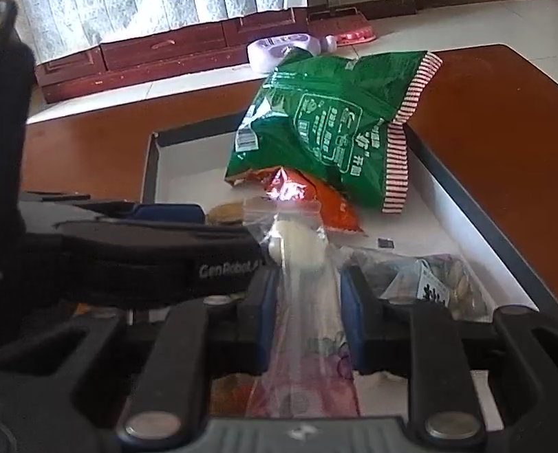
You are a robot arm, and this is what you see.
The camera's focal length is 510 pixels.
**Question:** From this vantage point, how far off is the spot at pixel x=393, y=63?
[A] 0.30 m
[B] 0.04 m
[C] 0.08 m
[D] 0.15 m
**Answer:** A

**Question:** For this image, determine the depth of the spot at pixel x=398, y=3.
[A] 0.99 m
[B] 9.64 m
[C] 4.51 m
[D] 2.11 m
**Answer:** D

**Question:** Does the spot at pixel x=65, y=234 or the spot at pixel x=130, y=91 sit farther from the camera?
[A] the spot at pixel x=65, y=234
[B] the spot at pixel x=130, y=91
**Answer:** B

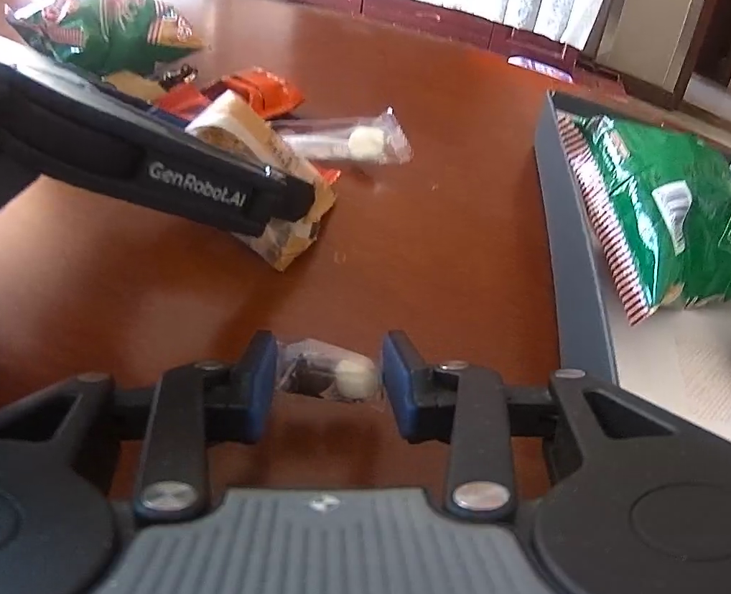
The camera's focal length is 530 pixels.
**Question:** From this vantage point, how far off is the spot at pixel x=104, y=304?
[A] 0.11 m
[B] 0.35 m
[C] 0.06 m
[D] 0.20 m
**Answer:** D

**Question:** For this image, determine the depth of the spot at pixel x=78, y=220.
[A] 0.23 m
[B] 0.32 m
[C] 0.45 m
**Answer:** A

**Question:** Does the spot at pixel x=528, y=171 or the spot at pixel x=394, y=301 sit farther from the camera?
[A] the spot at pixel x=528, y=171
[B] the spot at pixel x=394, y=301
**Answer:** A

